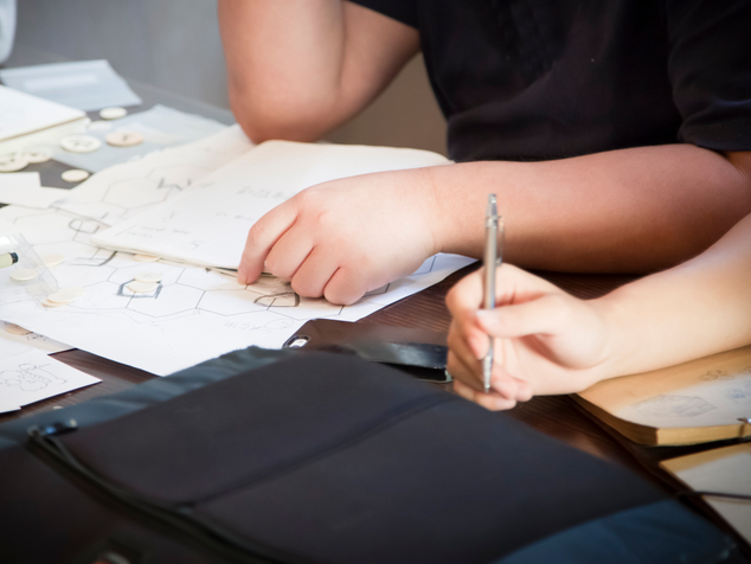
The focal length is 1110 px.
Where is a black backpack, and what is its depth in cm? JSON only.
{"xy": [278, 479], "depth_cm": 54.6}
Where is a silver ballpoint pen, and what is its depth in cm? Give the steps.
Location: (490, 280)
Opposite edges: (486, 391), (493, 194)
Apparent span = sqrt((493 - 486)^2 + (391 - 194)^2) = 197 px
True span ≈ 11.2 cm
Distance = focal length * true span / apparent span = 1110 * 11.2 / 197 = 63.1 cm
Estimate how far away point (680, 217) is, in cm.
86.1
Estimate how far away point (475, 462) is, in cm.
55.0
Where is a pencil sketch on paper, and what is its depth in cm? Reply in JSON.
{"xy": [180, 288], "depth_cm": 88.0}
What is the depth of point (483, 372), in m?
0.643
